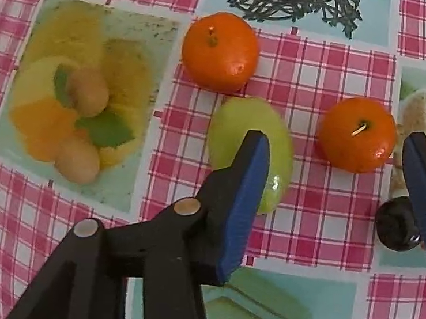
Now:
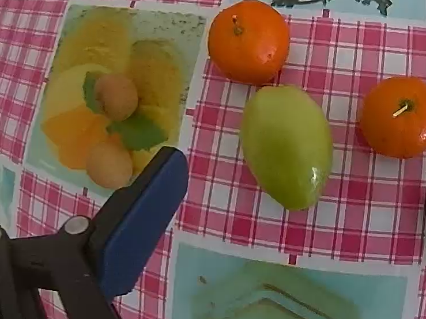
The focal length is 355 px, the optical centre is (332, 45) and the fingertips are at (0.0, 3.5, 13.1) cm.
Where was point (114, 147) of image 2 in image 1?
[82, 142]
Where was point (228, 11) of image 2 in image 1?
[204, 21]
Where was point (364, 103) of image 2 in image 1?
[323, 119]
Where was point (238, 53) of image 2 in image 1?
[211, 62]
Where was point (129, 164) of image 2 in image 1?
[97, 160]
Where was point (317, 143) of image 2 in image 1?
[279, 154]
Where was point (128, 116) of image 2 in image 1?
[98, 113]
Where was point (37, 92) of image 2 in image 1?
[6, 79]
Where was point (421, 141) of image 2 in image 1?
[375, 158]
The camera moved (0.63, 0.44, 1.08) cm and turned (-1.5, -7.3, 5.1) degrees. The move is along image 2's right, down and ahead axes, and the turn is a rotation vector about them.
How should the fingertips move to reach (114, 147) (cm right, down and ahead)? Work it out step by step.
Match in image 1: (82, 142)
Lens distortion: too large to triangulate
Depth ≈ 14.8 cm
Right of the camera ≈ -10.9 cm
Down from the camera ≈ 5.1 cm
Offset = (right, down, depth) - fingertips = (-10.9, 5.1, 14.8) - (0.0, 3.5, 13.1) = (-10.9, 1.6, 1.7) cm
If I closed now, would that point be between the fingertips? no
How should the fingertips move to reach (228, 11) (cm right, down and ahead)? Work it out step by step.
Match in image 1: (204, 21)
Lens distortion: too large to triangulate
Depth ≈ 15.8 cm
Right of the camera ≈ -4.8 cm
Down from the camera ≈ -1.6 cm
Offset = (right, down, depth) - fingertips = (-4.8, -1.6, 15.8) - (0.0, 3.5, 13.1) = (-4.8, -5.1, 2.7) cm
If I closed now, would that point be between the fingertips? no
